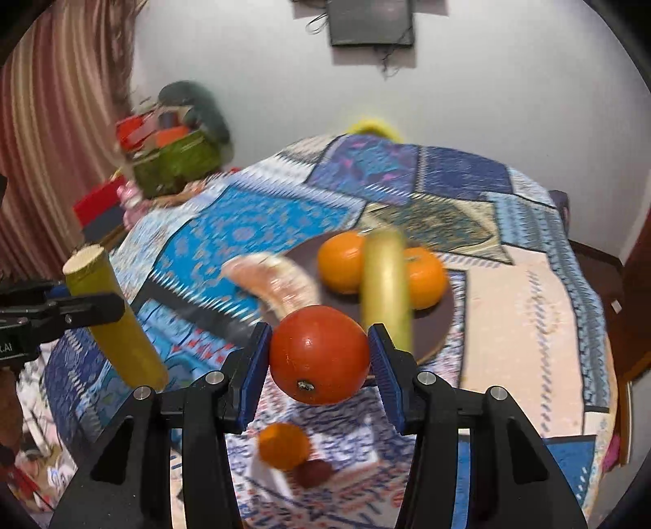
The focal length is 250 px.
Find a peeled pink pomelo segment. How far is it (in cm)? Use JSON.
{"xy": [277, 281], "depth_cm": 24.5}
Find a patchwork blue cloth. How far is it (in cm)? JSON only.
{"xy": [244, 220], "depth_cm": 37.7}
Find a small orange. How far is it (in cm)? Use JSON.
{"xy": [284, 446], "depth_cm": 13.7}
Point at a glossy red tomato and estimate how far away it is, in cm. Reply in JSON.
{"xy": [320, 354], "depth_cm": 9.9}
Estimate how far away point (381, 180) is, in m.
0.471
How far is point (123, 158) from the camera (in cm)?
114.0
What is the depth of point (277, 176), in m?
0.480
